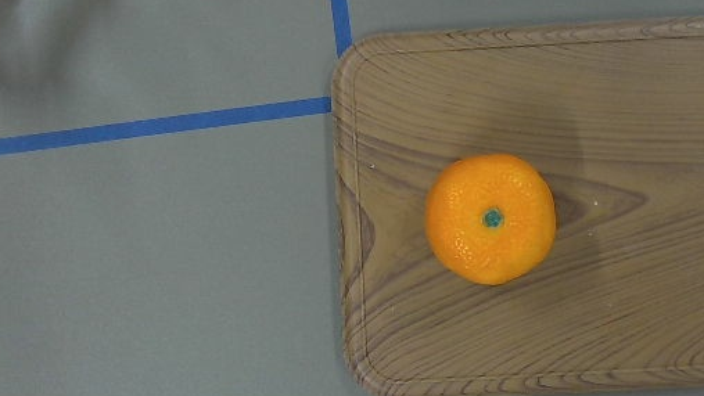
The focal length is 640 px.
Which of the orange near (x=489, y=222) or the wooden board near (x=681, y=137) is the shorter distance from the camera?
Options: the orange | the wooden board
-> the orange
